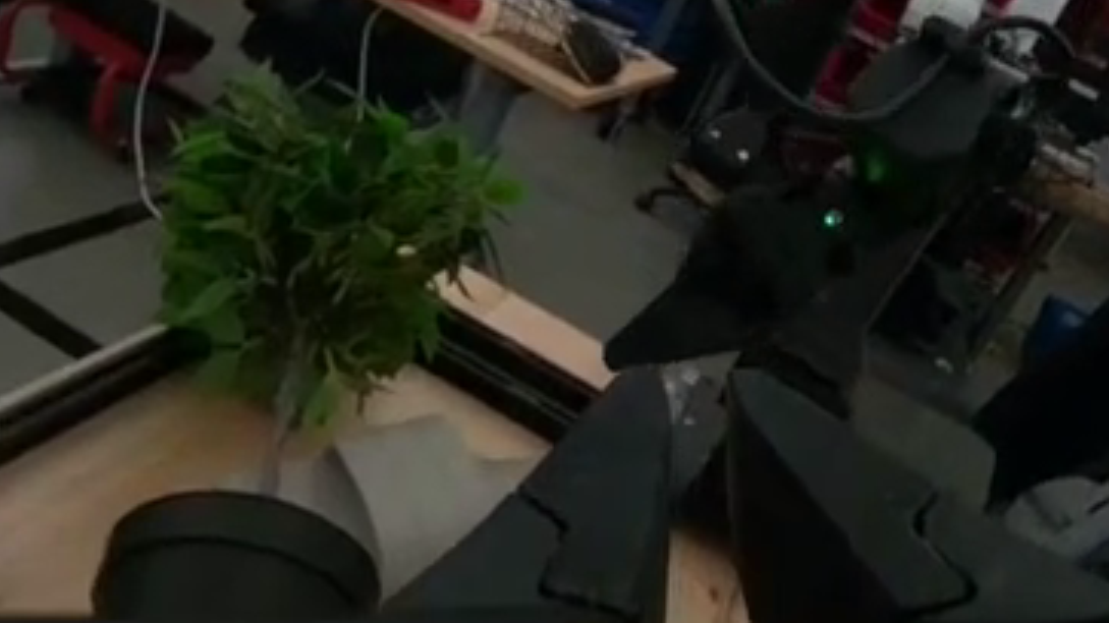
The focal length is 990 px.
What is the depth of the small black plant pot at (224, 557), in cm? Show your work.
Real size ≈ 10.7 cm
Edges: (102, 558), (371, 558)
Size in pixels = 371 - 102 = 269 px
Depth = focal length × real size / size in pixels = 990 × 10.7 / 269 = 39.4 cm
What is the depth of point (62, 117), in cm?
261.5
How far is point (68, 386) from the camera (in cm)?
55.5
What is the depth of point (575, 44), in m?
2.123
